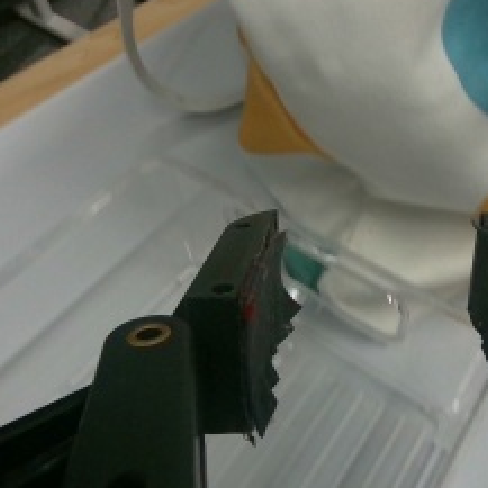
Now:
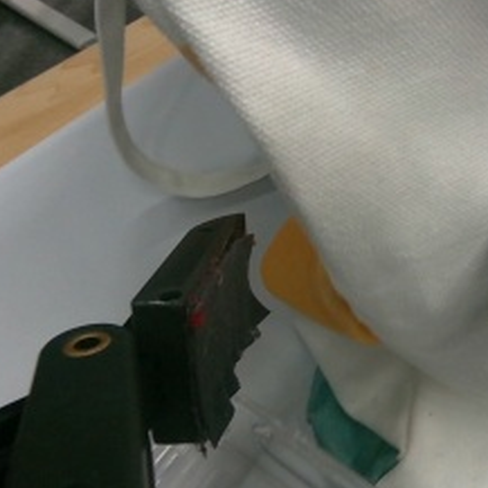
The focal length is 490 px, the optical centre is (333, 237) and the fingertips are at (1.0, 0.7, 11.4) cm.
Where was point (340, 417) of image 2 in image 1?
[297, 251]
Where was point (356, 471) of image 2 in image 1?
[316, 289]
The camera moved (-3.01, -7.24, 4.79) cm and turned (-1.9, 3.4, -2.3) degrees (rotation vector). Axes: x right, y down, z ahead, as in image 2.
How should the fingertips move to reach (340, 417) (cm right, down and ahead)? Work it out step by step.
Same point in image 1: (297, 251)
Lens distortion: small
With the camera's turn undone = (297, 251) rotated by (1.9, -3.4, 2.3) degrees = (267, 233)
Shift in y = 233 - 417 = -184 px
Pixels from centre = 233 - 237 = -4 px
Depth = (focal length · move down - pixels from centre · move ahead) / shift = (490 · (-7.24) - (-4) · 4.79) / (-184) = (-3547.6 - (-19.16)) / (-184) = -3528.44 / (-184) = 19.2 cm
Right of the camera = (x - centre x) · depth / focal length = (340 - 333) · 19.2 / 490 = 0.3 cm
Down from the camera = (y - centre y) · depth / focal length = (417 - 237) · 19.2 / 490 = 7.1 cm
Offset = (right, down, depth) - fingertips = (0.3, 7.1, 19.2) - (1.0, 0.7, 11.4) = (-0.7, 6.4, 7.8) cm
Would closing now pinch that exact spot? no
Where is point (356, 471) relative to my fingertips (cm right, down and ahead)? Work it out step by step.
Same point in image 1: (316, 289)
Lens distortion: small
With the camera's turn undone = (316, 289) rotated by (1.9, -3.4, 2.3) degrees = (285, 271)
Shift in y = 271 - 471 = -200 px
Pixels from centre = 271 - 237 = 34 px
Depth = (focal length · move down - pixels from centre · move ahead) / shift = (490 · (-7.24) - 34 · 4.79) / (-200) = (-3547.6 - 162.86) / (-200) = -3710.46 / (-200) = 18.6 cm
Right of the camera = (x - centre x) · depth / focal length = (356 - 333) · 18.6 / 490 = 0.9 cm
Down from the camera = (y - centre y) · depth / focal length = (471 - 237) · 18.6 / 490 = 8.9 cm
Offset = (right, down, depth) - fingertips = (0.9, 8.9, 18.6) - (1.0, 0.7, 11.4) = (-0.1, 8.2, 7.2) cm
Would closing now pinch that exact spot? no
